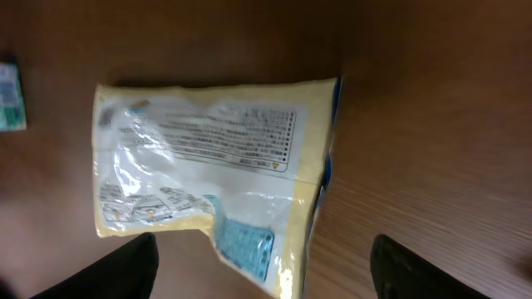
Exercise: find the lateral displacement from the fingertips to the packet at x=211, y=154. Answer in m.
0.038 meters left
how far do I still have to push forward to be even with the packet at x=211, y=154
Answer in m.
0.101 meters
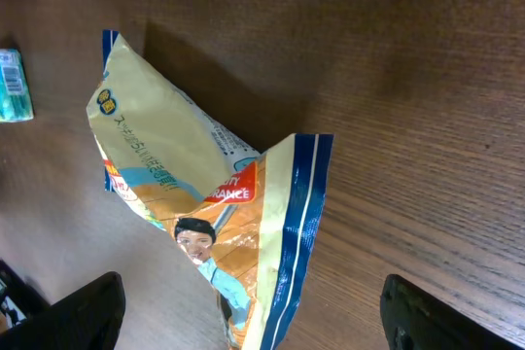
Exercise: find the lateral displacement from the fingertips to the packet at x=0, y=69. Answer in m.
0.277 meters left
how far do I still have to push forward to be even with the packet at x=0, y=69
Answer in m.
0.284 meters
